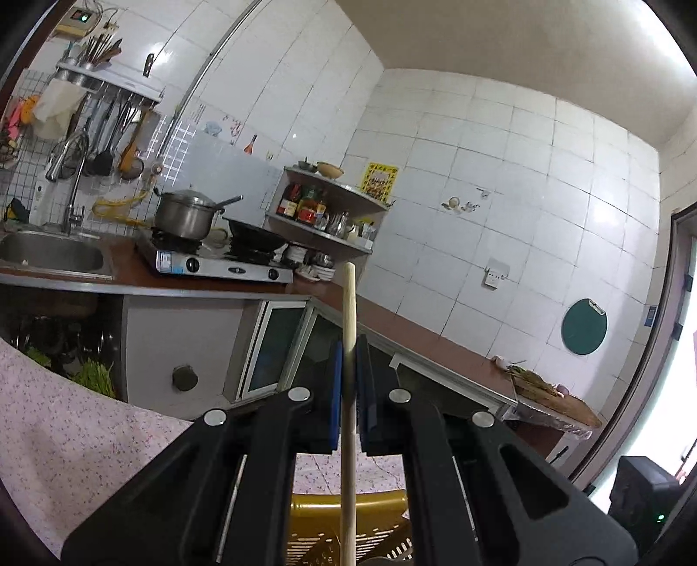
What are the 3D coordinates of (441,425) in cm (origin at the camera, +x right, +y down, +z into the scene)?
(2.6, 4.0, 6.3)

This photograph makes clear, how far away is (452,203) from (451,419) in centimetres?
176.8

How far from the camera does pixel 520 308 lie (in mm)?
1373

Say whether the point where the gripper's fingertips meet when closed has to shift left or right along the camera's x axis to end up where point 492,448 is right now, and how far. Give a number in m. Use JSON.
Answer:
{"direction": "right", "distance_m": 0.038}

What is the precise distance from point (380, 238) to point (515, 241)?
91.8 cm

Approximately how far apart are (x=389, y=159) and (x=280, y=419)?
6.718ft

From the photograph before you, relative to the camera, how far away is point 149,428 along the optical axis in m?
0.25

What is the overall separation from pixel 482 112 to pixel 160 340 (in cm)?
231.6

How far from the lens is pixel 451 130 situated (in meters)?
1.63

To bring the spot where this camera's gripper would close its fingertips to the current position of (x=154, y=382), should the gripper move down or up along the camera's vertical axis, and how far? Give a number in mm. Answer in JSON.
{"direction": "down", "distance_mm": 370}

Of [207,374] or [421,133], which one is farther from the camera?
[421,133]

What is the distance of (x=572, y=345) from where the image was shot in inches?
46.14

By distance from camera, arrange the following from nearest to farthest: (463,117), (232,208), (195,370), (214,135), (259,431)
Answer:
1. (259,431)
2. (195,370)
3. (214,135)
4. (232,208)
5. (463,117)

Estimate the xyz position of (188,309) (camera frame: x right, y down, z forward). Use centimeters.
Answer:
(-58.6, 11.3, 85.8)

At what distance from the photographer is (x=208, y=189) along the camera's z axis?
123.8cm

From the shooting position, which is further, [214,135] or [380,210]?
[380,210]

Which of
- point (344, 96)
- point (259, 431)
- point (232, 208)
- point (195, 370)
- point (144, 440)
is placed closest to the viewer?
point (259, 431)

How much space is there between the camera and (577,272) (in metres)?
1.19

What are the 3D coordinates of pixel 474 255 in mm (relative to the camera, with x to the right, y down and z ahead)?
(783, -144, 1537)

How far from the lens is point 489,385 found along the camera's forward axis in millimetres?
962

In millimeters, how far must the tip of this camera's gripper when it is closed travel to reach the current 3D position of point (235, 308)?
1052

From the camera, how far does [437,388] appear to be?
41.10 inches

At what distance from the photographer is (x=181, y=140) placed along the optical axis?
983mm

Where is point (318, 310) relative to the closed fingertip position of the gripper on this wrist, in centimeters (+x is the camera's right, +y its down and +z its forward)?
(-15.2, 12.3, 122.0)

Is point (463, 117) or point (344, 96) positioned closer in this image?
point (463, 117)

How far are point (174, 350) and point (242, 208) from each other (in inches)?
37.20

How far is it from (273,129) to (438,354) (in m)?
1.56
